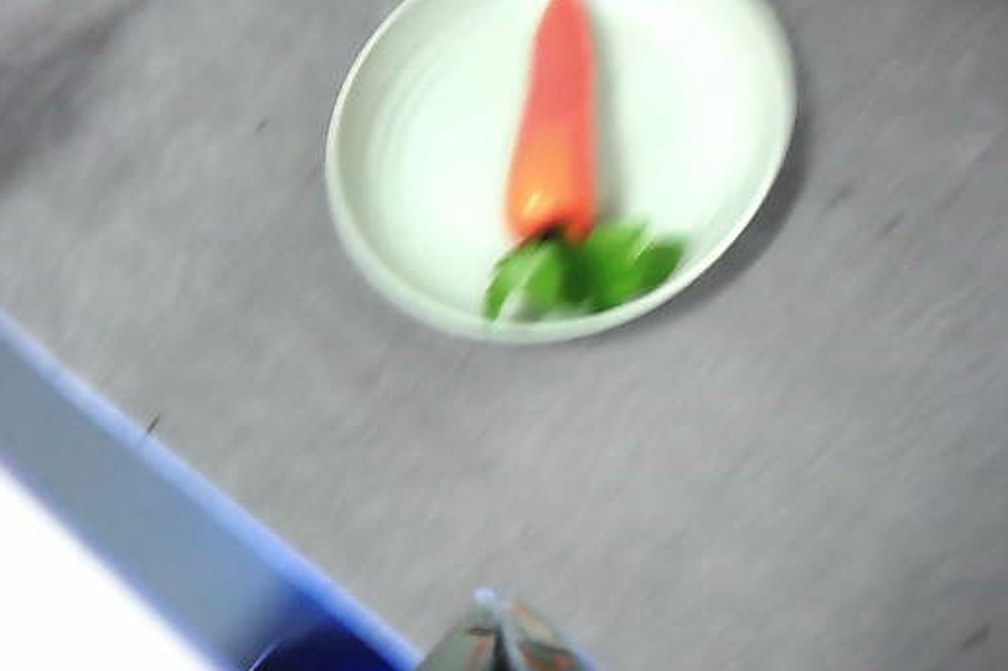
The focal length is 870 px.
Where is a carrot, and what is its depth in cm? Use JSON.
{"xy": [552, 190], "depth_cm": 35.4}
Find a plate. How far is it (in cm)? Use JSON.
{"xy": [693, 64], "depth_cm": 39.9}
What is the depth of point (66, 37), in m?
0.490
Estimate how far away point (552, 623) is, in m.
0.341
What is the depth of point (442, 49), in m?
0.430
